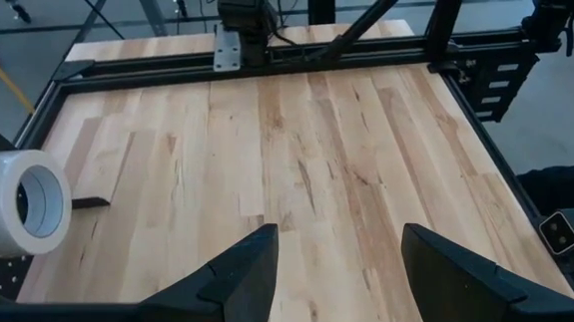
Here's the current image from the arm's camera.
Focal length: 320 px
Ignoring left-right and up-down, how far ahead of the fingers along the gripper's pointing direction is the white tape roll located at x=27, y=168, in inches? Just the number.
8.9
From the jaws, how far left or right is the white tape roll, in inches? Just the number. Use signs: + is right.
-12.6
